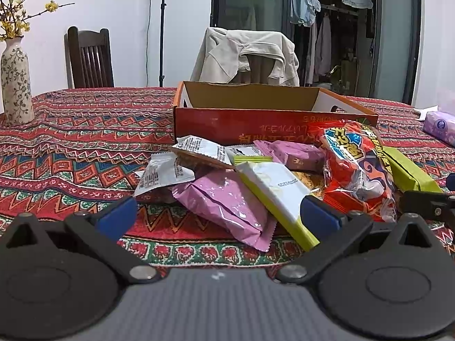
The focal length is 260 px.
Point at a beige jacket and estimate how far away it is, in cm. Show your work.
Location: (224, 61)
Edge pixels: (198, 54), (297, 60)
Apparent size = √((297 − 198)² + (60 − 54)²) = 99 px
Actual size ≈ 54.2 cm
Depth = focal length × actual size ÷ apparent size = 260 × 54.2 ÷ 99 = 142.3 cm
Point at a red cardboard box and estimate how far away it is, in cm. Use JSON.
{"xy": [224, 114], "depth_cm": 33.8}
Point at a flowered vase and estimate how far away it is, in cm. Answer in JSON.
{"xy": [15, 73], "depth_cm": 40.3}
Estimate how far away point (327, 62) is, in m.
3.400
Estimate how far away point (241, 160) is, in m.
0.252
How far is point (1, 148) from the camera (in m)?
0.329
